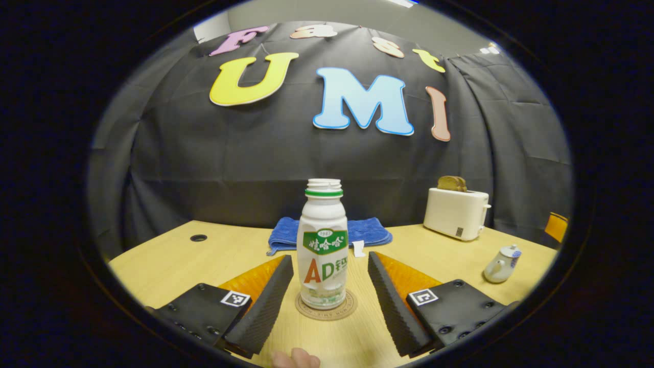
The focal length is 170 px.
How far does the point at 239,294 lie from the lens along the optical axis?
5.7 cm

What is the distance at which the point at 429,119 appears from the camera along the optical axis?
0.37m
